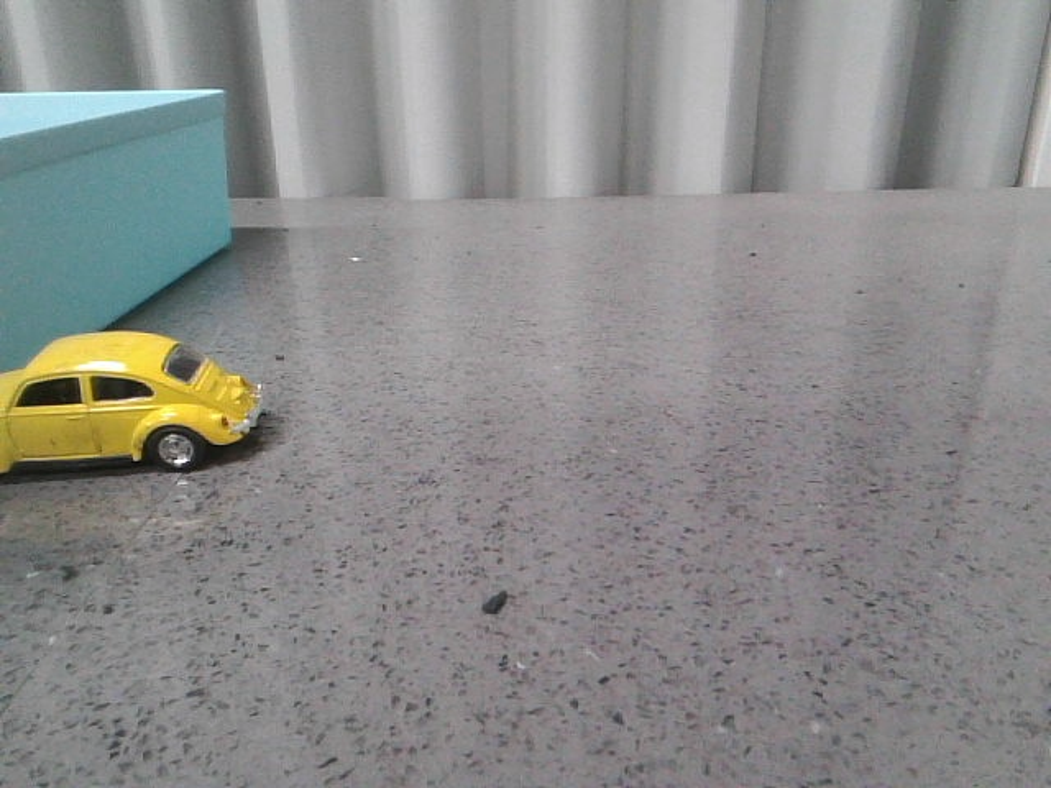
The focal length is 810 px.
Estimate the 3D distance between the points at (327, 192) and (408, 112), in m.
0.104
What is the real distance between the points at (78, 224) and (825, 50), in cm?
61.9
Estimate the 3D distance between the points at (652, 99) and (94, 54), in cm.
50.4
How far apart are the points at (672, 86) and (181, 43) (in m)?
0.425
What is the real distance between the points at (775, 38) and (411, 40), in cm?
33.7
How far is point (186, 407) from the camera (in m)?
0.273
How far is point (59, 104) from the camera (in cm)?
54.2
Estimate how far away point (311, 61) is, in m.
0.696
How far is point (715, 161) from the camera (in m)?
0.707
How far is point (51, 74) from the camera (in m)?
0.692
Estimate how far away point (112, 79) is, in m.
0.748
